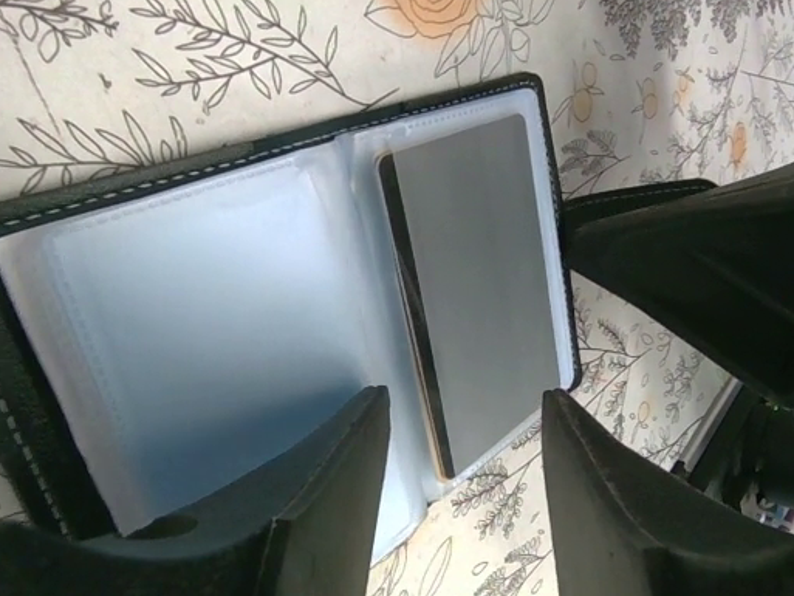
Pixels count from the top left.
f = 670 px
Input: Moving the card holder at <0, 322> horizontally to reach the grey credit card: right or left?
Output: right
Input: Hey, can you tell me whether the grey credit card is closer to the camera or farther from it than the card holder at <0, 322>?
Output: farther
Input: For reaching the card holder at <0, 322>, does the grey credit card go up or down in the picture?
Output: down
